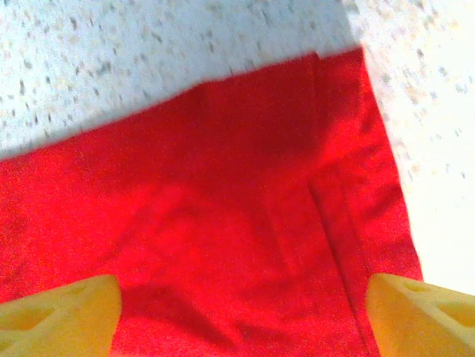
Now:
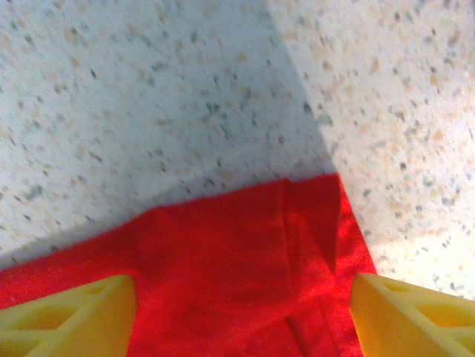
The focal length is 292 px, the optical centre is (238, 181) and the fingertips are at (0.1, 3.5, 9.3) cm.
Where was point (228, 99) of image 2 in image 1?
out of view
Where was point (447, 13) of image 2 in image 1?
out of view
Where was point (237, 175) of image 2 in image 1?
[274, 57]
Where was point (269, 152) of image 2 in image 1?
[301, 36]
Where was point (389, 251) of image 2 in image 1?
[405, 136]
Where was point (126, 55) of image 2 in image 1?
out of view
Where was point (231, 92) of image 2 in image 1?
out of view
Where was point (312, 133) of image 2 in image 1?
[340, 20]
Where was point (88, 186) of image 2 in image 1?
[148, 64]
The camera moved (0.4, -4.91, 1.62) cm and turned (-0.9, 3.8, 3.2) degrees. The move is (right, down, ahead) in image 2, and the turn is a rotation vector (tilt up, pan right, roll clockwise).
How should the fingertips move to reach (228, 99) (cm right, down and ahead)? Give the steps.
Match in image 1: out of view, so can't triangulate
Estimated depth ≈ 9.1 cm
Right of the camera = (x − centre x) × depth / focal length = (228 − 238) × 9.1 / 292 = -0.3 cm
Down from the camera = (y − centre y) × depth / focal length = (99 − 181) × 9.1 / 292 = -2.6 cm
From the fingertips = (right, down, depth) − fingertips = (-0.3, -2.6, 9.1) − (0.1, 3.5, 9.3) = (-0.4, -6.1, -0.2) cm
Would closing now pinch that exact spot? no
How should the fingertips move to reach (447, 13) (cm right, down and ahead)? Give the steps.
Match in image 1: out of view, so can't triangulate
Estimated depth ≈ 8.6 cm
Right of the camera = (x − centre x) × depth / focal length = (447 − 238) × 8.6 / 292 = 6.2 cm
Down from the camera = (y − centre y) × depth / focal length = (13 − 181) × 8.6 / 292 = -4.9 cm
From the fingertips = (right, down, depth) − fingertips = (6.2, -4.9, 8.6) − (0.1, 3.5, 9.3) = (6.1, -8.4, -0.7) cm
Would closing now pinch that exact spot? no
